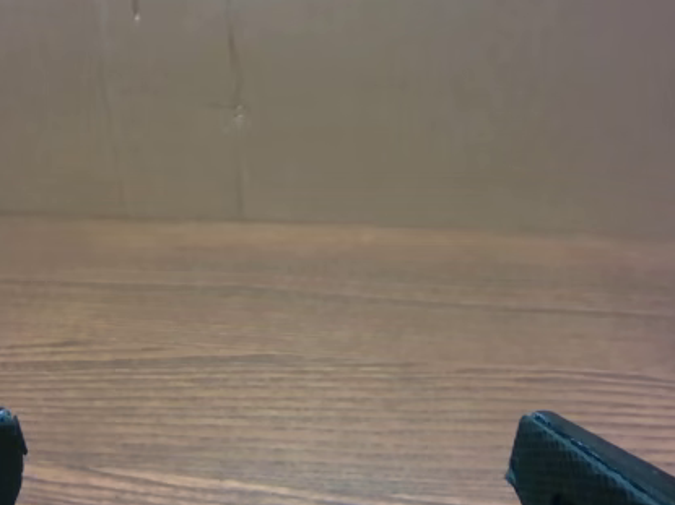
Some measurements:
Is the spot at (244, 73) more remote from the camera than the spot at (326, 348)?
Yes

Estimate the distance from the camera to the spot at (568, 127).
That's 59.0cm.

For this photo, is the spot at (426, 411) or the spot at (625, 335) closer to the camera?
Should be the spot at (426, 411).

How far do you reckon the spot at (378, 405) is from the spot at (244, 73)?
Around 37.6cm, point to point.

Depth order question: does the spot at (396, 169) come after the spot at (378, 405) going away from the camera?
Yes

